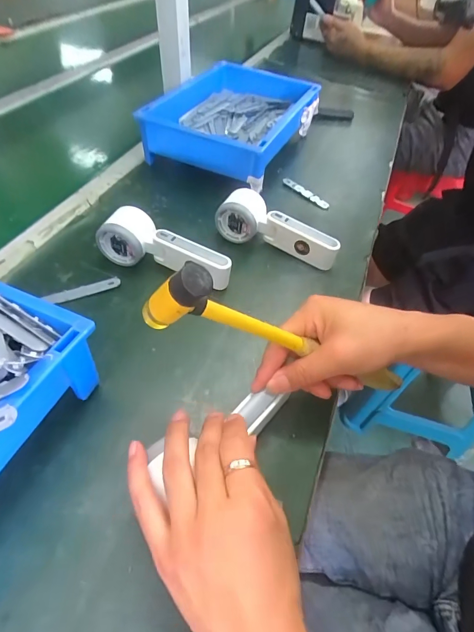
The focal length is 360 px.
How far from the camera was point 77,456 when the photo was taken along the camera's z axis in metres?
0.32

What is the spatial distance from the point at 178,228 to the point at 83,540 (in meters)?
0.39

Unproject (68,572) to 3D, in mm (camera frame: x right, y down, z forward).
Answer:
(-123, 188, 265)

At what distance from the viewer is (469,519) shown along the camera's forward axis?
1.274 ft

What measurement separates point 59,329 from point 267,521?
21.5 centimetres

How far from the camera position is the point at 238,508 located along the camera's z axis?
215mm

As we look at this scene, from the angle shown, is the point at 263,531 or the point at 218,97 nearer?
the point at 263,531

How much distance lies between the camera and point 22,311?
300 mm

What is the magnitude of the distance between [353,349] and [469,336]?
0.366ft

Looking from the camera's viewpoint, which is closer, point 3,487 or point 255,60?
point 3,487

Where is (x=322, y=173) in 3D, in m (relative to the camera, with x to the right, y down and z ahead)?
(0.155, -0.259, 0.657)

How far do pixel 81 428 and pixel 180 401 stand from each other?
9.2 centimetres

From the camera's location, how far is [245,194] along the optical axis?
50.3 cm

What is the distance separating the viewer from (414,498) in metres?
0.40

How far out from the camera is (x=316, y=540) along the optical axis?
38.5cm

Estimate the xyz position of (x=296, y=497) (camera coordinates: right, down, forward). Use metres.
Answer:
(0.051, 0.155, 0.308)

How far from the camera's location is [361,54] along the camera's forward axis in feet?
3.63

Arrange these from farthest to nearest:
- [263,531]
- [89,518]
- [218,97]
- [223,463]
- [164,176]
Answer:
1. [218,97]
2. [164,176]
3. [89,518]
4. [223,463]
5. [263,531]

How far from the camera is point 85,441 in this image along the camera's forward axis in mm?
326

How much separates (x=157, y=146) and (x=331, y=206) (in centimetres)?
29.2

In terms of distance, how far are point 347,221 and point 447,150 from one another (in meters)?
0.89

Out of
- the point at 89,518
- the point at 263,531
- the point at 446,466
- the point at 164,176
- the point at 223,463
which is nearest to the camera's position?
the point at 263,531

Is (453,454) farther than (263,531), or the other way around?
(453,454)
